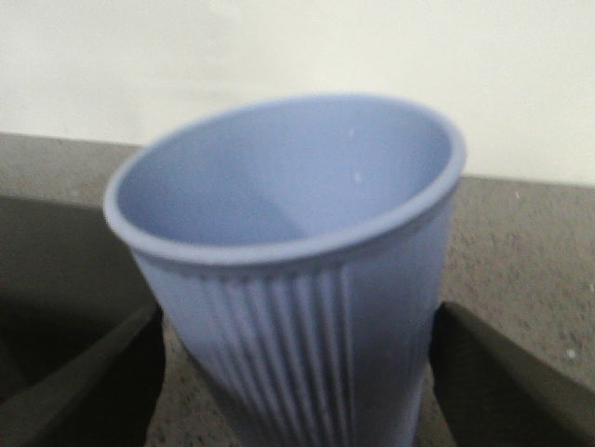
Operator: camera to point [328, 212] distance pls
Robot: about 133 mm
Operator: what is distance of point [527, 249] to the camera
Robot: about 255 mm
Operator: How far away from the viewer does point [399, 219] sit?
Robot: about 77 mm
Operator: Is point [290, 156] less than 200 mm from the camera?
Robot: yes
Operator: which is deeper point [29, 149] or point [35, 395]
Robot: point [29, 149]
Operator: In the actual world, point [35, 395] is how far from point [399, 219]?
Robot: about 67 mm
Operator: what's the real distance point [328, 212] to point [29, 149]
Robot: about 364 mm
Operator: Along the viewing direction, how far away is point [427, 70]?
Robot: about 311 mm
